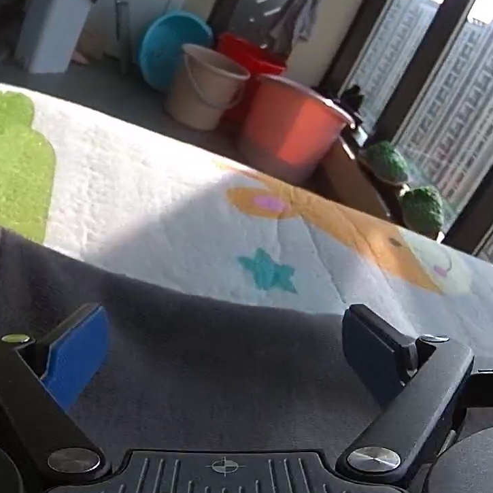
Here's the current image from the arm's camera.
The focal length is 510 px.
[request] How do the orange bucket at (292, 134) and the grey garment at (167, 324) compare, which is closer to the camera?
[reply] The grey garment.
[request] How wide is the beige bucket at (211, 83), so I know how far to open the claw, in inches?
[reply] 10.0 in.
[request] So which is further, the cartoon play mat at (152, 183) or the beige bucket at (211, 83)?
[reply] The beige bucket.
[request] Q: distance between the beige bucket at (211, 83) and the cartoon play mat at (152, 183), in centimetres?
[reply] 155.0 cm.
